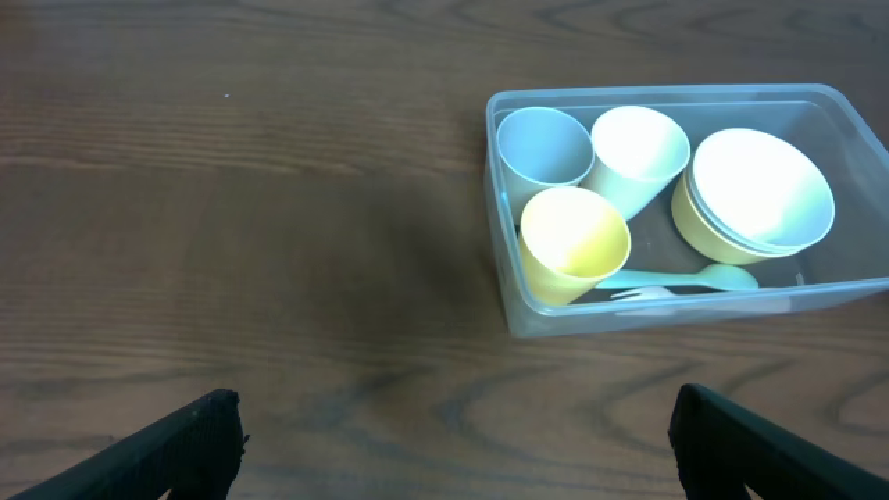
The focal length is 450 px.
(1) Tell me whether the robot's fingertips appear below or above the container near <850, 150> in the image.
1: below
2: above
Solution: 1
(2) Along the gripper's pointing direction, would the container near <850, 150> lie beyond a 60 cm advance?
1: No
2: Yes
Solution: 1
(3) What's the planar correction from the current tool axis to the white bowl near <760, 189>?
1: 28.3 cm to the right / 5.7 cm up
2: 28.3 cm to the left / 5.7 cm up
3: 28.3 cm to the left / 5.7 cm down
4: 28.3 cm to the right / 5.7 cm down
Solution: 4
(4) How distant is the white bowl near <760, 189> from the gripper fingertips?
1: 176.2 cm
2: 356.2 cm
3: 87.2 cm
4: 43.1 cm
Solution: 4
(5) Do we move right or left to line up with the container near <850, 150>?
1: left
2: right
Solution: 2
